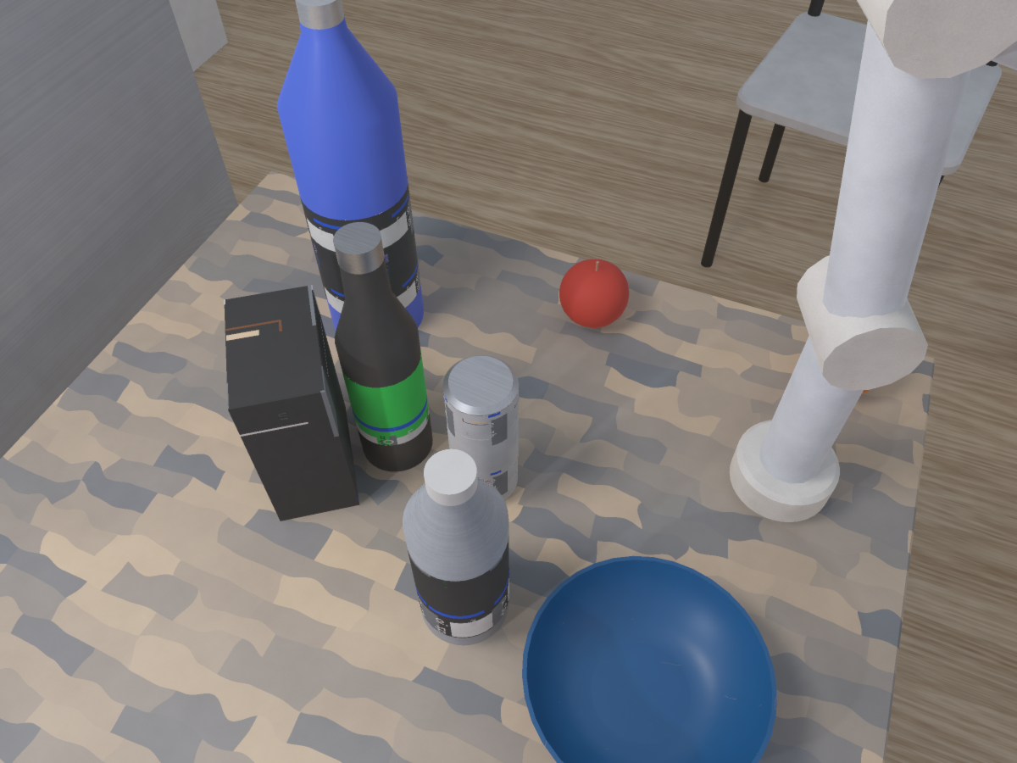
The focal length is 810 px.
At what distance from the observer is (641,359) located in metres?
0.750

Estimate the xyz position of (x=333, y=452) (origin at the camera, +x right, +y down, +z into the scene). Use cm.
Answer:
(-12.7, 5.1, 59.2)

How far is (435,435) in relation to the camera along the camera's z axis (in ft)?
2.292

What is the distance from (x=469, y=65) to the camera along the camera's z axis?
253.3 cm

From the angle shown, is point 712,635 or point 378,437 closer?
point 712,635

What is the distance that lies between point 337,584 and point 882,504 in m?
0.436

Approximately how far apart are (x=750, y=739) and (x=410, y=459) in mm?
323

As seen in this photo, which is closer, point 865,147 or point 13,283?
point 865,147

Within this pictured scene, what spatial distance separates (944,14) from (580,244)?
1726 mm

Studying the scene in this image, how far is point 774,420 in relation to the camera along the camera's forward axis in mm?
609

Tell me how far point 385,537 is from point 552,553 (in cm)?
13.1

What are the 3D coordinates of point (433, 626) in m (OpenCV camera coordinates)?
(-0.053, 0.173, 0.577)

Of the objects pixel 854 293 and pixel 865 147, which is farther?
pixel 854 293

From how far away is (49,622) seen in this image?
0.598 metres

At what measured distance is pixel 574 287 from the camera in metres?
0.735

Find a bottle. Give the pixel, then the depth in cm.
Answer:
(347, 151), 58.7 cm

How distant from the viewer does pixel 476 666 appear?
578 millimetres

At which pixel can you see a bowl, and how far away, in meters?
(647,668), 0.572 meters

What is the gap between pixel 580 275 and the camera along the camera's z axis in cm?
73.6
